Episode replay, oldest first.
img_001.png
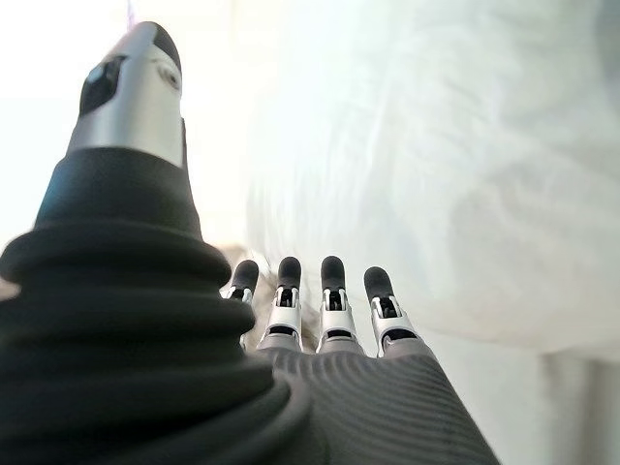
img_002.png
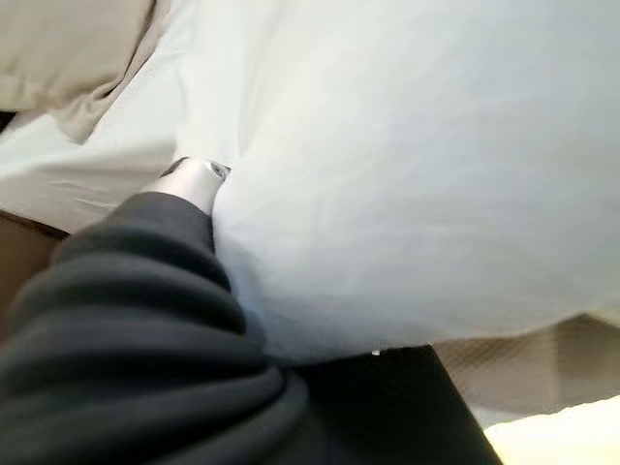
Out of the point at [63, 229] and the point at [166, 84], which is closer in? the point at [166, 84]
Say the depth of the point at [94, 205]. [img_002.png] approx. 41 cm
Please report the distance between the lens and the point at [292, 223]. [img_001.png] approx. 58 cm
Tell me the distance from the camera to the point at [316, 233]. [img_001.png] approx. 51 cm
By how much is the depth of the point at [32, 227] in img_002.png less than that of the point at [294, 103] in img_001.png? 12 cm
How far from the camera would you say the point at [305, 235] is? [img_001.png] approx. 53 cm
